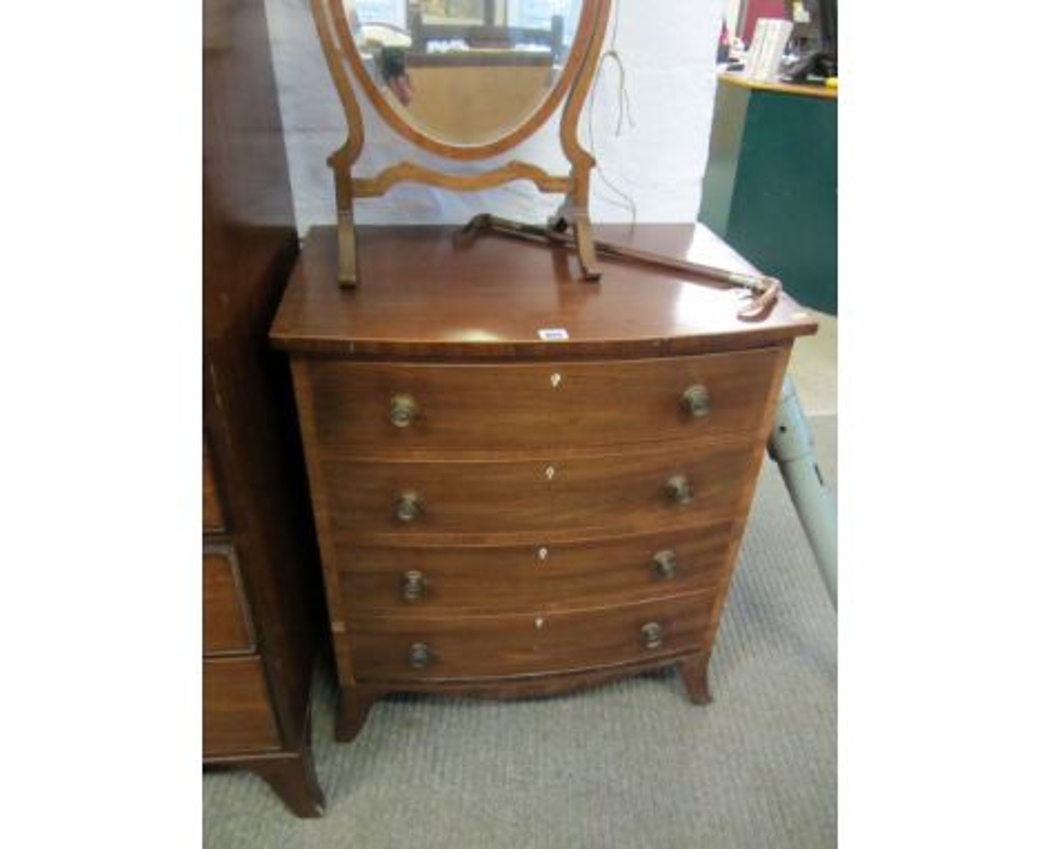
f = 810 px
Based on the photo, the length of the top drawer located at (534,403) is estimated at 2.2 ft.
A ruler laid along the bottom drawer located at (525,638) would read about 2.2 ft.
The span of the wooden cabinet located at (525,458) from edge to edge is 2.4 ft.
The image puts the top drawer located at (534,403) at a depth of 3.9 ft.
